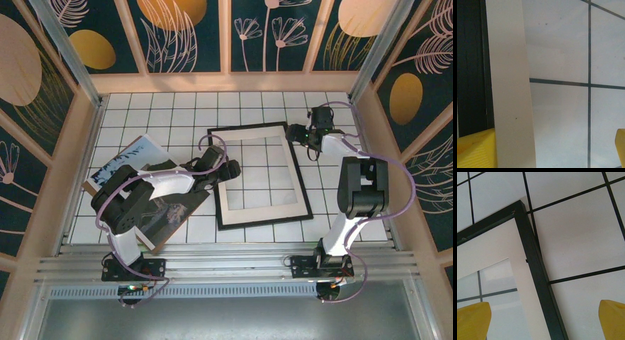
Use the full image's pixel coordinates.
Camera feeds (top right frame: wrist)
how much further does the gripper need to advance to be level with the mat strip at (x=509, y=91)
0.7 centimetres
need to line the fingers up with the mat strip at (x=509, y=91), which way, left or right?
left
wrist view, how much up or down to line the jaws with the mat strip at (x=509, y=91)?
3.0 centimetres up
